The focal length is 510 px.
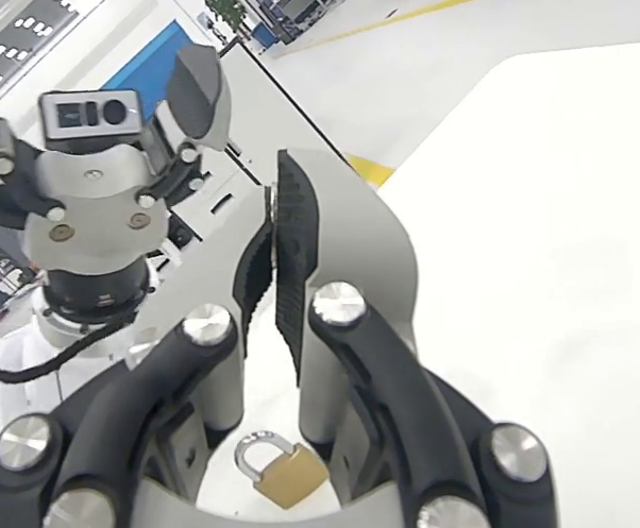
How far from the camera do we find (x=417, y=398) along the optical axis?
0.284 feet

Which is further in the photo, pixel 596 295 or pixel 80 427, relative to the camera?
pixel 596 295

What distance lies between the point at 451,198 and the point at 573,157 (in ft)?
0.370

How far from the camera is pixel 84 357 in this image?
1.080 ft

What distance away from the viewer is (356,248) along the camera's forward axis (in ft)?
0.354

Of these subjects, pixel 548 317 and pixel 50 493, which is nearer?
pixel 50 493

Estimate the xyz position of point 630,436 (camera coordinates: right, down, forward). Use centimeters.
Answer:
(14.6, 8.0, 27.1)

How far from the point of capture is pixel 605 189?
1.257ft

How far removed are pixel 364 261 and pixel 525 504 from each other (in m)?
0.048

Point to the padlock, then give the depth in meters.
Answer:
(282,472), 0.383 meters

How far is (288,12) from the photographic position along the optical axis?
6.235 meters

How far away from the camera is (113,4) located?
5853mm

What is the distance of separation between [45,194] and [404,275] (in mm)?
202

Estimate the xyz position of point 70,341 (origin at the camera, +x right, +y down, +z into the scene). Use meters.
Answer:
(-0.163, 0.052, 0.323)

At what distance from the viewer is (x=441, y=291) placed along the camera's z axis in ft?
1.424

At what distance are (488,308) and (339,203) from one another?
0.303m

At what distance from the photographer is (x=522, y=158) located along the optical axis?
47.2cm
